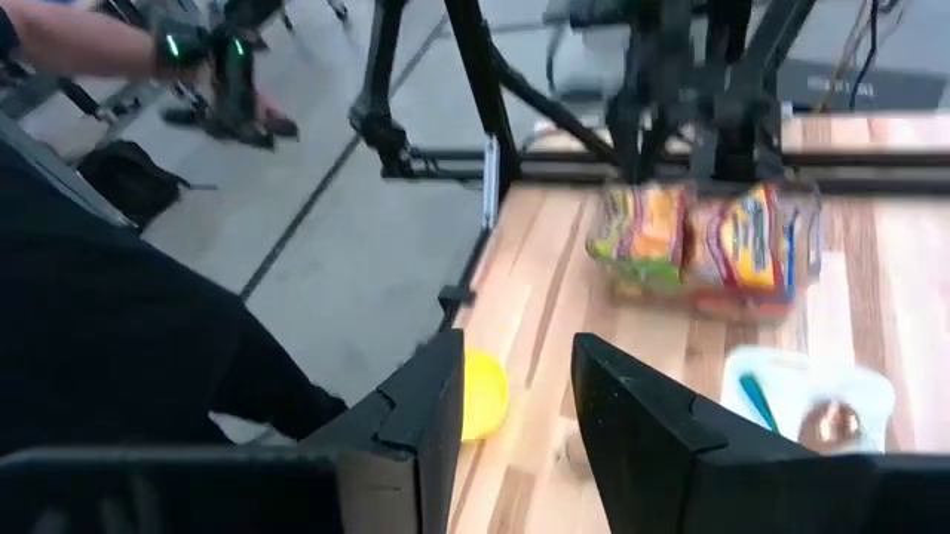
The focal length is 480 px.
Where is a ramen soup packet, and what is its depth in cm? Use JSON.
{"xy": [639, 232], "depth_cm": 58.6}
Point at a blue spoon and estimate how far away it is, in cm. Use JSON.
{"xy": [750, 384], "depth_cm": 52.7}
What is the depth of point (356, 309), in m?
1.84
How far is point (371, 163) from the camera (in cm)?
242.6
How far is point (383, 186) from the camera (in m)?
2.28
